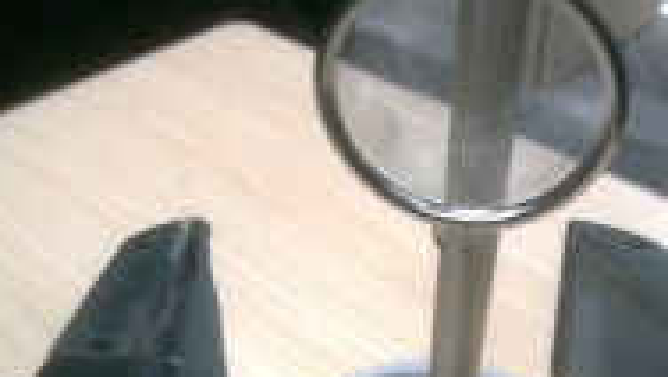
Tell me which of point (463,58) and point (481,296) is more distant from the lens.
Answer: point (481,296)
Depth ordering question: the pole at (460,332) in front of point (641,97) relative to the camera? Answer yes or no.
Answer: yes
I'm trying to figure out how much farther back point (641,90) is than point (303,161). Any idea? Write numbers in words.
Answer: one hundred fifty-three centimetres
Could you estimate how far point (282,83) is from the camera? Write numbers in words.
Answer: sixty-five centimetres
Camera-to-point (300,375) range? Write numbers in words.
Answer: thirty-nine centimetres
